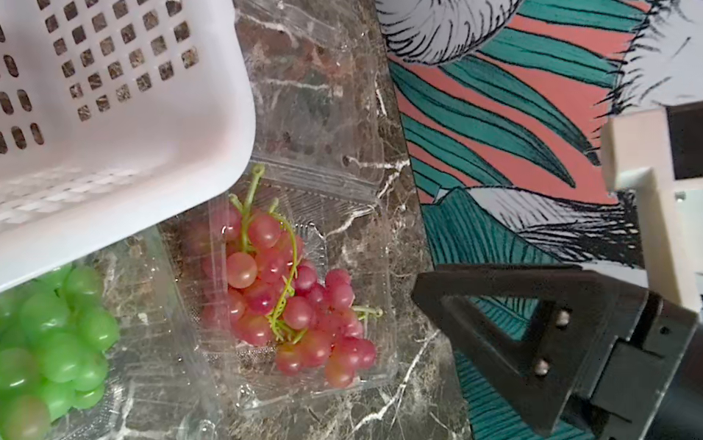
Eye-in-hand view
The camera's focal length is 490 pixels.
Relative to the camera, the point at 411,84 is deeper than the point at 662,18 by 0.131 m.
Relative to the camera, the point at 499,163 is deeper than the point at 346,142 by 0.130 m.
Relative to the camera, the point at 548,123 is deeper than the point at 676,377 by 0.359 m.
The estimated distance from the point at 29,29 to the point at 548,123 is 0.491 m.
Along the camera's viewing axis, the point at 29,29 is 0.231 m out.
